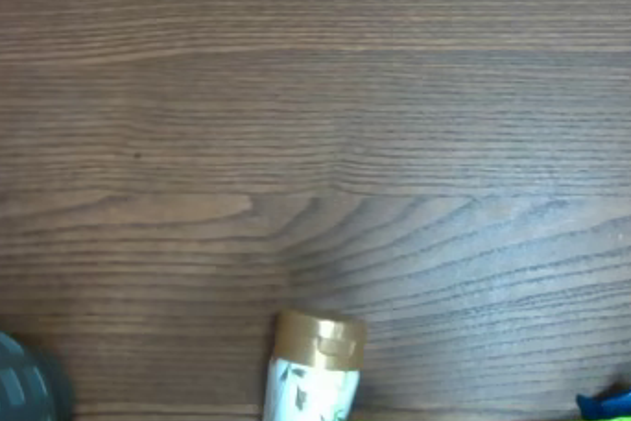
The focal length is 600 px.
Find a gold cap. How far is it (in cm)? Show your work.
Position in the image: (321, 338)
Endpoints: (277, 333), (365, 346)
Apparent size = √((365 - 277)² + (346 - 333)²) = 89 px
Actual size ≈ 4.6 cm
Depth = focal length · actual size / apparent size = 600 · 4.6 / 89 = 31.0 cm
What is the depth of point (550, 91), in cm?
36.2
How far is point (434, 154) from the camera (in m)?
0.358
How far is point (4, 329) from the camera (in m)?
0.348
